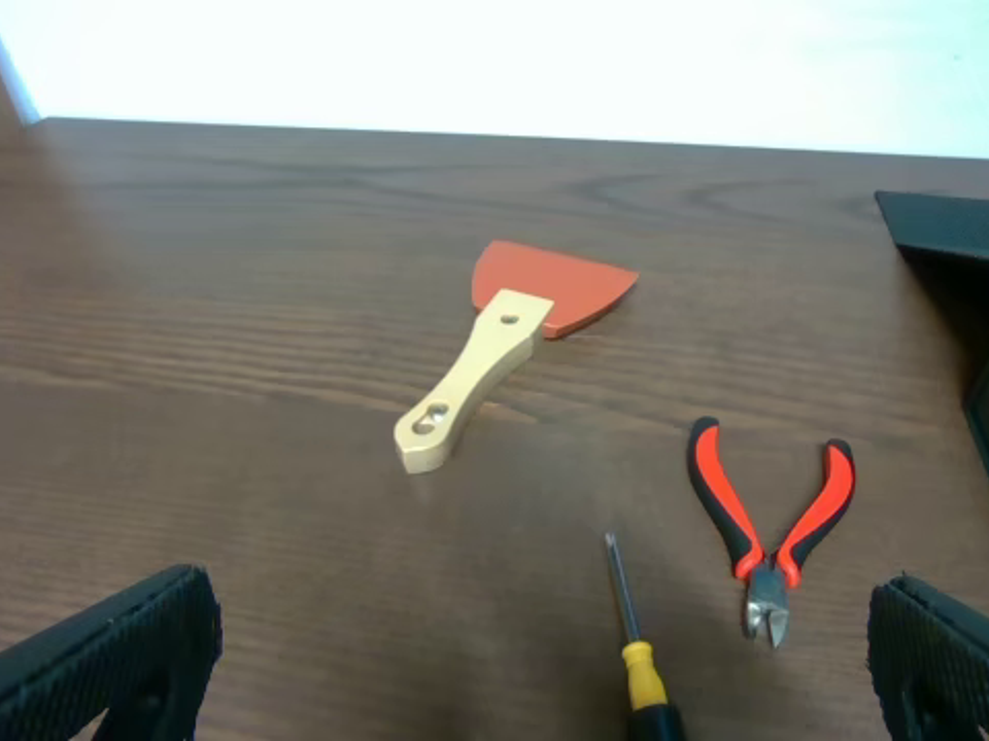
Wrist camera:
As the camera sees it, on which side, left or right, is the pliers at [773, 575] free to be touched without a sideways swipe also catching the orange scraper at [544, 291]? Right.
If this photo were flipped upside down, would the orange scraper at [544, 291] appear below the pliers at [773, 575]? Yes.
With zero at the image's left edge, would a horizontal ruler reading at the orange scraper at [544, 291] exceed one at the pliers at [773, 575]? No.
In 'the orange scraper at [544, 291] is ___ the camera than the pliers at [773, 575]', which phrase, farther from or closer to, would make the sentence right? Farther from.
